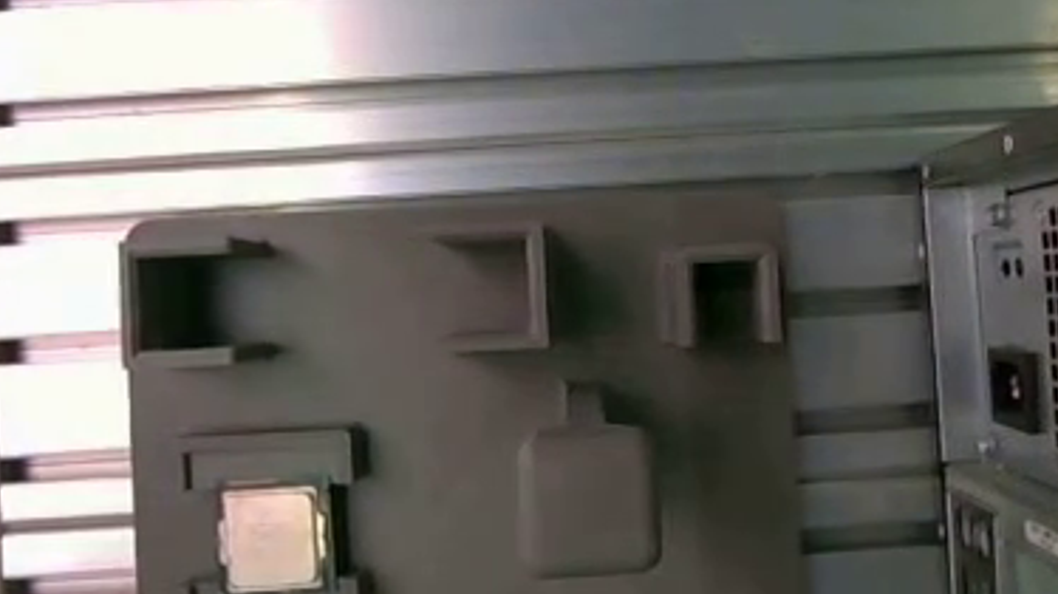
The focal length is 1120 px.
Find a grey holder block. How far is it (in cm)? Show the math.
Location: (589, 510)
Edge pixels: (519, 482), (654, 482)
Size in pixels = 654 − 519 = 135 px
Real size ≈ 2.8 cm
Distance = focal length × real size / size in pixels = 1120 × 2.8 / 135 = 23.2 cm
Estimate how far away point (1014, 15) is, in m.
0.39
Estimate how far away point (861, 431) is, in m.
0.38
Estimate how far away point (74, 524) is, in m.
0.38
